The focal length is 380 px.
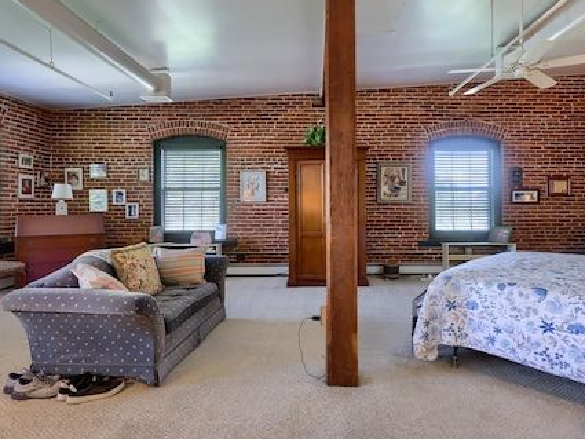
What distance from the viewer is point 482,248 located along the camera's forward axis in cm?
589

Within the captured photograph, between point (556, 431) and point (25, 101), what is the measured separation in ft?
24.5

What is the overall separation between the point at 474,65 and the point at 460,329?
13.7 ft

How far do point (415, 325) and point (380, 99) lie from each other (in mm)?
4282

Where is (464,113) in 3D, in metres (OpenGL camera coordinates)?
(2.82, 1.73, -5.96)

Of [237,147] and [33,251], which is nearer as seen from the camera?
[33,251]

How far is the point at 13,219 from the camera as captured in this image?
19.6ft

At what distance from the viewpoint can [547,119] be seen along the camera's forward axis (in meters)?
5.80

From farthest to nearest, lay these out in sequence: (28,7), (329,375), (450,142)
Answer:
(450,142)
(28,7)
(329,375)

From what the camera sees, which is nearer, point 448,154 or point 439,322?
point 439,322

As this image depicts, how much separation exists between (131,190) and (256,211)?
7.04 ft

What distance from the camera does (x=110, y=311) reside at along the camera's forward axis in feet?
7.99

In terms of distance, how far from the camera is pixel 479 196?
610 cm

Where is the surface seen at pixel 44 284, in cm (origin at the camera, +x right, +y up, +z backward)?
(-170, -44, -277)

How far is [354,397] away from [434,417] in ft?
1.59

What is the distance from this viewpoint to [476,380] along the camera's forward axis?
2.50m

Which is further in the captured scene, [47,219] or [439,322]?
[47,219]

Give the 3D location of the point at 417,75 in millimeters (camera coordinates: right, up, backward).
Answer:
(1889, 2162, -5517)

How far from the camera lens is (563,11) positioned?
3446 millimetres

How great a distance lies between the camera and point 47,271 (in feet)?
18.1

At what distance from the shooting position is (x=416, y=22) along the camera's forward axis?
12.7 ft

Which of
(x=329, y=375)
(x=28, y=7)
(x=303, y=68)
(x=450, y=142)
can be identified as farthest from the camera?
(x=450, y=142)

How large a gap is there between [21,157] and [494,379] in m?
6.83
